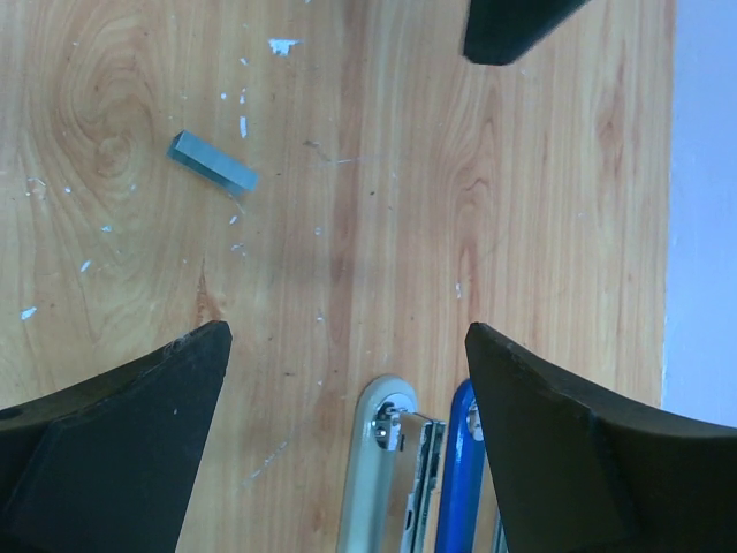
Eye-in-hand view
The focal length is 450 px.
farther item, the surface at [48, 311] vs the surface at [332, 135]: The surface at [332, 135]
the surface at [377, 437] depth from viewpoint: 217mm
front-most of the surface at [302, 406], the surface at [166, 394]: The surface at [166, 394]
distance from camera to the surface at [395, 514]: 205mm
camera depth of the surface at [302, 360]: 201mm
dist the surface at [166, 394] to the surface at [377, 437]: 133mm
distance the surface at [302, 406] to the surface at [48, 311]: 105mm
